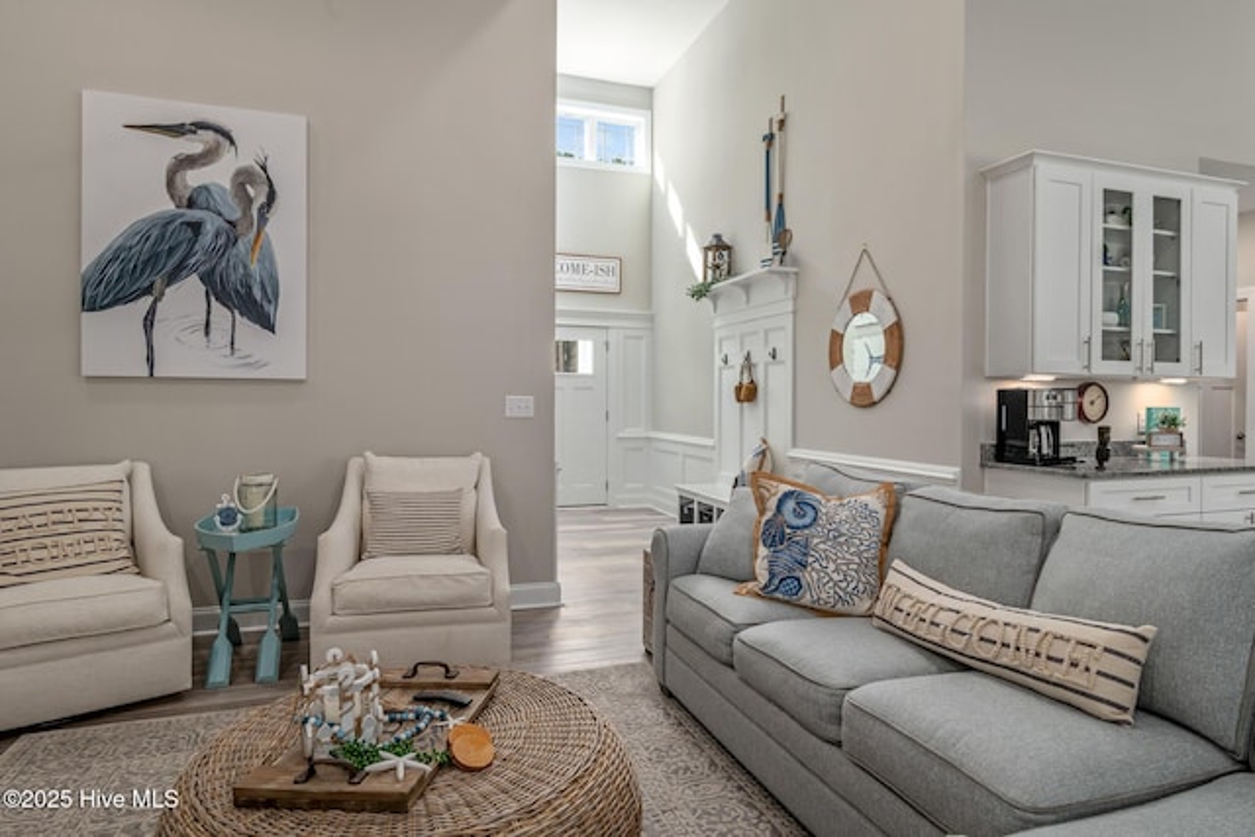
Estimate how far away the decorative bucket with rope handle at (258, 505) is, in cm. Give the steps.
Opposite edges: (256, 474), (256, 530)
Real size ≈ 25.6 cm
Size in pixels = 530 - 474 = 56 px
Focal length ≈ 750 px
Distance = focal length * real size / size in pixels = 750 * 25.6 / 56 = 342.9 cm
